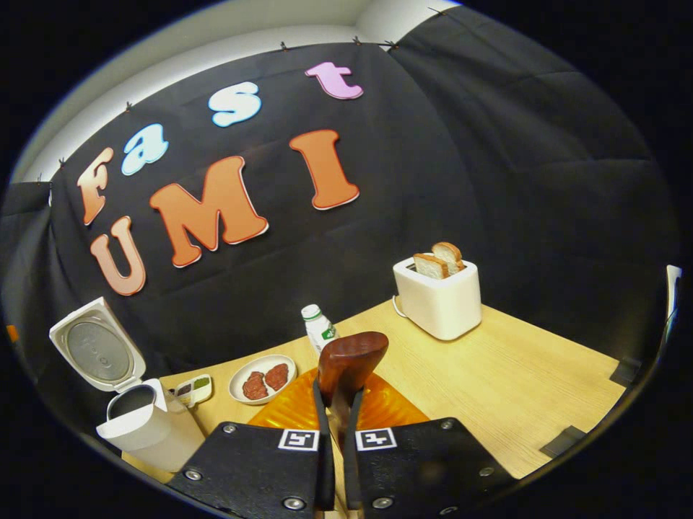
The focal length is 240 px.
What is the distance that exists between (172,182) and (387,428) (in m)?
0.871

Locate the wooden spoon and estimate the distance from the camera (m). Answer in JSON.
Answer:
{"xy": [350, 357], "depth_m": 0.084}

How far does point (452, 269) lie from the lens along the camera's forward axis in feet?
1.434

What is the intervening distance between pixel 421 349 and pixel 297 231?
0.531 metres

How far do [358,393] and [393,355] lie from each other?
1.414ft

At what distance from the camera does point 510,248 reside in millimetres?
715

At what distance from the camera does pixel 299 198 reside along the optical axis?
2.302 ft

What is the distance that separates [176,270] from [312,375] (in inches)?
30.26

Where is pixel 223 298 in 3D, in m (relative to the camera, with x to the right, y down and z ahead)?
(-0.419, 0.149, 0.695)

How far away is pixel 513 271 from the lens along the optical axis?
0.728 meters

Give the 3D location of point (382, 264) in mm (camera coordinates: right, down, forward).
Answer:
(130, 19, 812)

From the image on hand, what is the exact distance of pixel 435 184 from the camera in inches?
31.53

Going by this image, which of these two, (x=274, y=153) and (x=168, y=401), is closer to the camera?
(x=168, y=401)

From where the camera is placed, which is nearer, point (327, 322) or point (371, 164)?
point (327, 322)

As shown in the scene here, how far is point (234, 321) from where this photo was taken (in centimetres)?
71.7

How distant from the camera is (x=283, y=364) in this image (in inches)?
21.43

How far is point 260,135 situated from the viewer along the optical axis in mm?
625

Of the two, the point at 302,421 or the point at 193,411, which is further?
the point at 193,411
